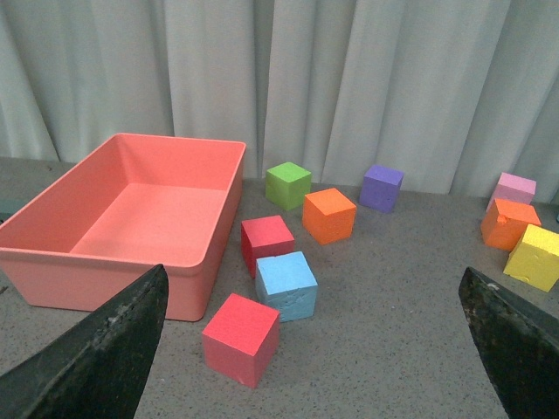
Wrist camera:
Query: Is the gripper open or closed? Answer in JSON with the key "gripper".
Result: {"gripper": "open"}
Query: What depth does the camera see the red block at [239, 339] at? Tell me briefly.
Result: About 336 mm.
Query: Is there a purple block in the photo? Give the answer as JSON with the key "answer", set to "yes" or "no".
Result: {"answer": "yes"}
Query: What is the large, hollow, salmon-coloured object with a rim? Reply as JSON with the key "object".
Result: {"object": "bin"}
Query: Am I right that point [172, 168] is closer to the camera than point [320, 395], or not? (yes/no)
Result: no
Query: Give the depth of the cracked blue block at [286, 286] relative to the camera. Tell me briefly.
Result: Depth: 400 mm.
